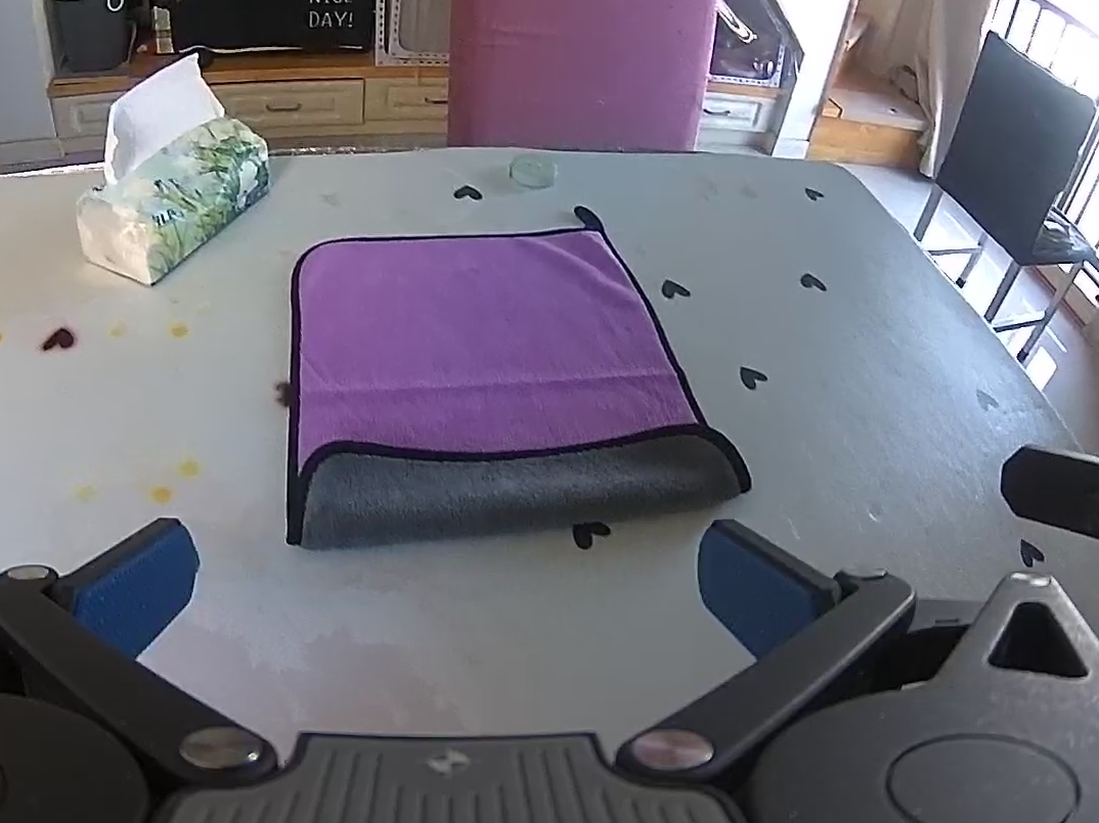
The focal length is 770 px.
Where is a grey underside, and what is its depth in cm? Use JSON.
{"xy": [359, 499], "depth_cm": 44.4}
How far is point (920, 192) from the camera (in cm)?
249.3
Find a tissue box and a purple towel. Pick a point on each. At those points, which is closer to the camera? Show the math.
Tissue box: at (194, 186), depth ~ 61.3 cm
Purple towel: at (479, 384), depth ~ 54.8 cm
Comparison: 54.8 < 61.3
Closer: purple towel
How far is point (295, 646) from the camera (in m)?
0.39
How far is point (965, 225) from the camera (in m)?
2.23
